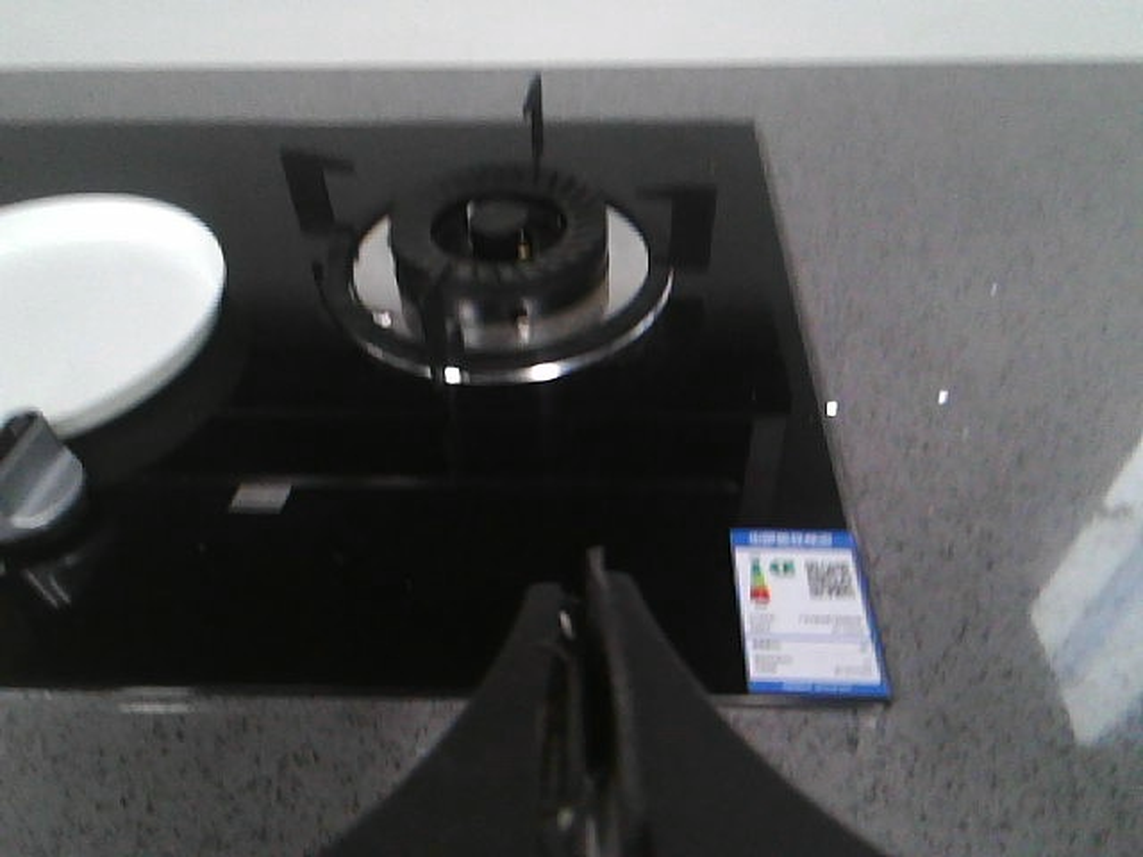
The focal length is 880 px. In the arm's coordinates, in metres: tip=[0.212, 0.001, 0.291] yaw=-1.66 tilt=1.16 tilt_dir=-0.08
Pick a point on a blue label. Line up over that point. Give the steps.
Blue label: at (808, 613)
Going straight down, the gripper lands: below the image
Error right in the image ≈ 0.075 m
Error up in the image ≈ 0.114 m
Image right, in the arm's axes = (cos(yaw), sin(yaw)) = (cos(-1.66), sin(-1.66)) = (-0.089, -0.996)
Image up, in the arm's axes = (-sin(yaw), cos(yaw)) = (0.996, -0.089)
Move = error right × image right + error up × image up = 0.075 × (-0.089, -0.996) + 0.114 × (0.996, -0.089) = (0.107, -0.085) m
Goal = tip + move = (0.212, 0.001) + (0.107, -0.085) = (0.319, -0.084) m
Distance to move = √(0.107² + (-0.085)²) = 0.137 m
Lined up already (within 0.02 m)? 0.137 ≥ 0.02, so no
